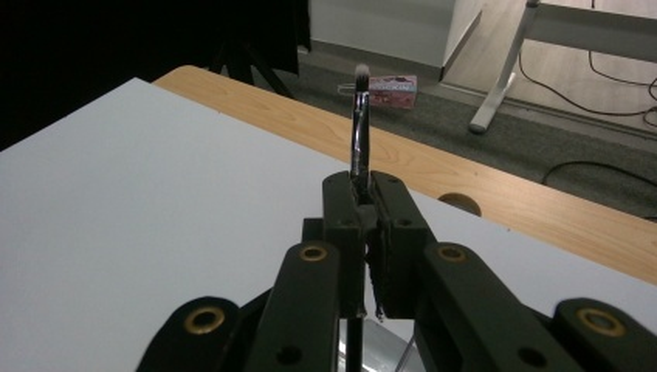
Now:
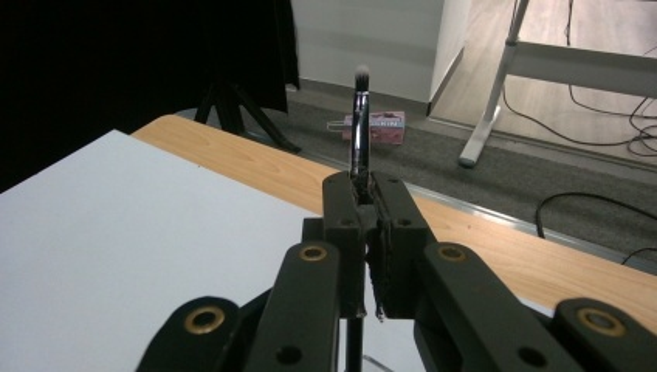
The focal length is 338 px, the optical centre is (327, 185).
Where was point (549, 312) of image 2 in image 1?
[546, 246]
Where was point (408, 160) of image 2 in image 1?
[418, 125]
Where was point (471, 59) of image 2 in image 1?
[489, 23]
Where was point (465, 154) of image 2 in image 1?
[476, 120]
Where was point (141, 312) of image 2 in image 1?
[173, 237]
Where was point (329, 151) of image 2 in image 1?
[340, 112]
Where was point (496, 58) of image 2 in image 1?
[515, 22]
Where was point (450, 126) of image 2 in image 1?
[462, 92]
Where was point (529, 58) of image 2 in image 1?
[549, 21]
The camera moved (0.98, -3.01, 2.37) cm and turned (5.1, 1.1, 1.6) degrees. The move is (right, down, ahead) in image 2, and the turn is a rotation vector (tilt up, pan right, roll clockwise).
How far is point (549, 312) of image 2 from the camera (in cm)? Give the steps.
Match in image 1: (546, 246)
Lens distortion: small
Without the rotation = (546, 246) rotated by (-5.1, -1.1, -1.6) degrees = (543, 271)
Parallax in y = 271 − 312 = -41 px
Pixels from centre = 271 − 185 = 86 px
Depth = (focal length × move down − pixels from centre × move ahead) ÷ parallax = (338 × (-3.01) − 86 × 2.37) ÷ (-41) = (-1017.38 − 203.82) ÷ (-41) = -1221.2 ÷ (-41) = 29.8 cm
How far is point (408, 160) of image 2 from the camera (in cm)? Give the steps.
Match in image 1: (418, 125)
Lens distortion: small
Without the rotation = (418, 125) rotated by (-5.1, -1.1, -1.6) degrees = (409, 153)
Parallax in y = 153 − 160 = -7 px, too small to triangulate
Estimated depth ≈ 146.6 cm
